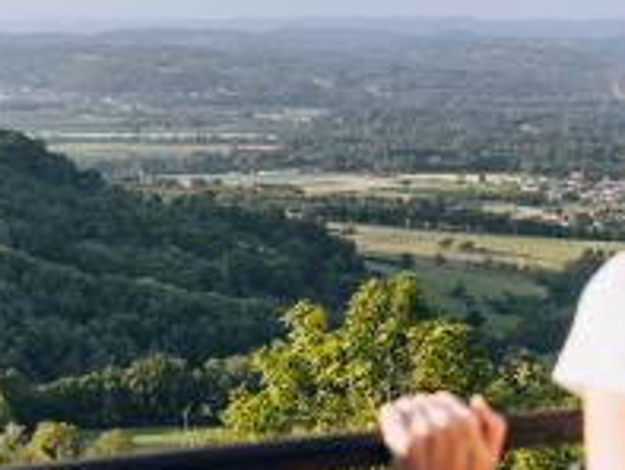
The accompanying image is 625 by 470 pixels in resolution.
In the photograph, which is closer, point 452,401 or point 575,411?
point 452,401

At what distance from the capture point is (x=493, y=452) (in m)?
2.26

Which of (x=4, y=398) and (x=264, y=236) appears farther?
(x=264, y=236)

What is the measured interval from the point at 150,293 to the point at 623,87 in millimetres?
66718

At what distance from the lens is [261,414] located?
30.3m

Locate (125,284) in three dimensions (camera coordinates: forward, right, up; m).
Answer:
(69.14, -7.39, -1.93)

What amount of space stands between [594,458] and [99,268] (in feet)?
240

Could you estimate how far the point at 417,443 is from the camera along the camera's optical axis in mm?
2203

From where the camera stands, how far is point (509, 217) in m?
77.7

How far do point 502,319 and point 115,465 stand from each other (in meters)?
56.0

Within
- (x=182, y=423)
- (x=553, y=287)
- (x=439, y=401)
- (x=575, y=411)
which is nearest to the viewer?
(x=439, y=401)

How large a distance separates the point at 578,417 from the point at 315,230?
243 ft

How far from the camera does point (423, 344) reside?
28765mm

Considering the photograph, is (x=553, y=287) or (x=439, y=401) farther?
(x=553, y=287)

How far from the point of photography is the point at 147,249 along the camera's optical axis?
3069 inches

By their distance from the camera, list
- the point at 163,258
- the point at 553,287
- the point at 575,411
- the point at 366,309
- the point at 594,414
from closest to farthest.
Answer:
the point at 594,414
the point at 575,411
the point at 366,309
the point at 553,287
the point at 163,258

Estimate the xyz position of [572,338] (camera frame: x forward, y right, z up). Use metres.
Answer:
(1.88, 0.28, -0.11)

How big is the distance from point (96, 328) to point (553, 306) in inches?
693

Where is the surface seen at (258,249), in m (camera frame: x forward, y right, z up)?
(76.25, -2.35, -0.61)

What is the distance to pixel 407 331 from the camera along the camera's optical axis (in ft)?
96.1

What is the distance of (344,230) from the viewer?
79592 mm

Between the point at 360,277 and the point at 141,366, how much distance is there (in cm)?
1767

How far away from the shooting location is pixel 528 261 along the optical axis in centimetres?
6774
